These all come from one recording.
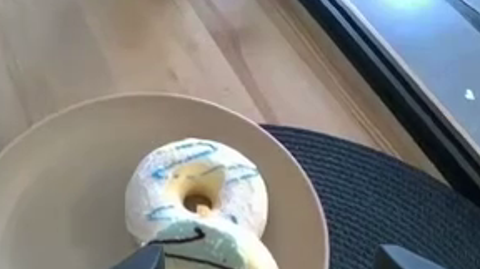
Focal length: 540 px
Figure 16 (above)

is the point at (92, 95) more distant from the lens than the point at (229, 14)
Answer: No.
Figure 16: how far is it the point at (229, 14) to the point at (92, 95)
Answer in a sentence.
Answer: The distance of the point at (229, 14) from the point at (92, 95) is about 0.146m.
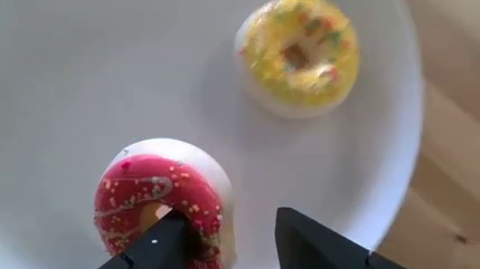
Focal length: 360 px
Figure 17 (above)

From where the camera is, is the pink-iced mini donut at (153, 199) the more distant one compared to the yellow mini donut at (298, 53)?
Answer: No.
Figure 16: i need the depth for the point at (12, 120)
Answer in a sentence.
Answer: The distance from the camera to the point at (12, 120) is 0.370m.
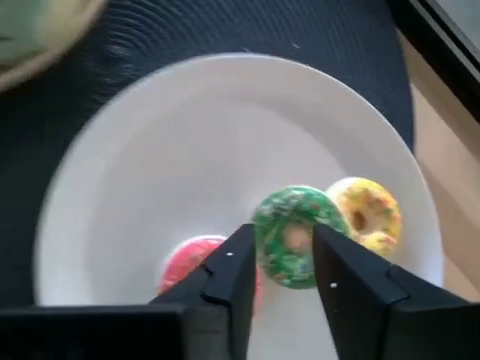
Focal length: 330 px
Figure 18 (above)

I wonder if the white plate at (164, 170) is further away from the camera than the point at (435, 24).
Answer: No.
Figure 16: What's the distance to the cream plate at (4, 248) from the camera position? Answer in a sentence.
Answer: The camera's distance to the cream plate at (4, 248) comes out to 0.289m.
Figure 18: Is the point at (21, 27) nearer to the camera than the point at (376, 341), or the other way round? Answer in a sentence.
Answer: When the point at (376, 341) and the point at (21, 27) are compared by distance to the camera, the closer is the point at (376, 341).
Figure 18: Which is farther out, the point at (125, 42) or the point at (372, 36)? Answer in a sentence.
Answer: Given the point at (125, 42) and the point at (372, 36), the farther one from the lens is the point at (372, 36).
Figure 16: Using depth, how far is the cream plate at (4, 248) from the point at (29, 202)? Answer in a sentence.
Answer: The actual distance between the cream plate at (4, 248) and the point at (29, 202) is close to 0.032m.
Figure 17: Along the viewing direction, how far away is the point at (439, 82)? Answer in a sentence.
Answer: Seen from the camera, the point at (439, 82) lies at a depth of 0.173m.
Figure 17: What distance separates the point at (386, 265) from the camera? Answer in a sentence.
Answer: Seen from the camera, the point at (386, 265) lies at a depth of 0.071m.
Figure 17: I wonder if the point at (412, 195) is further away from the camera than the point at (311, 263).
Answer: Yes.
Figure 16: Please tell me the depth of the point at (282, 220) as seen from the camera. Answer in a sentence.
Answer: The point at (282, 220) sits 0.315m from the camera.
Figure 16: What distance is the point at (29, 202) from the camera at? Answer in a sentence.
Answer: The distance from the camera to the point at (29, 202) is 0.311m.
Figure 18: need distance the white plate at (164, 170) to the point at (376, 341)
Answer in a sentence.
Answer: The actual distance between the white plate at (164, 170) and the point at (376, 341) is close to 0.134m.
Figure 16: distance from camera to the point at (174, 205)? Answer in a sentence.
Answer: The scene depth at the point at (174, 205) is 0.296m.
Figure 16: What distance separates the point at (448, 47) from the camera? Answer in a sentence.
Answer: As far as I can tell, the point at (448, 47) is 1.848m from the camera.
